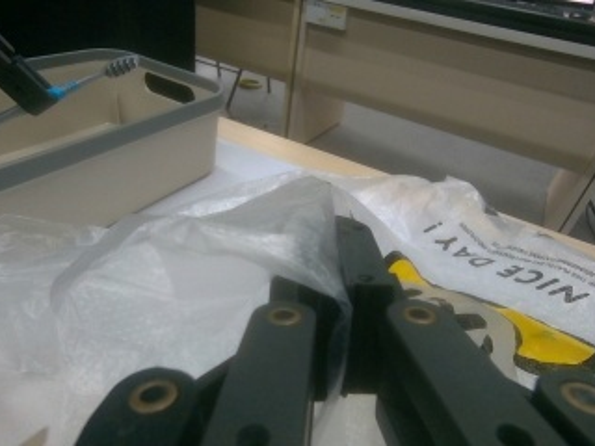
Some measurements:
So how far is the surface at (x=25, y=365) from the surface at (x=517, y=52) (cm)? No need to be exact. 153 centimeters
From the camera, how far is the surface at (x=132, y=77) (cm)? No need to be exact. 47 centimeters
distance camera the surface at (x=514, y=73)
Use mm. 1348 millimeters
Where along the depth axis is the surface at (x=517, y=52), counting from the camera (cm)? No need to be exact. 131 centimeters
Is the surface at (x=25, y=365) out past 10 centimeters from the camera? yes
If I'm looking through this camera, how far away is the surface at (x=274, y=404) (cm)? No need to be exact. 5 centimeters
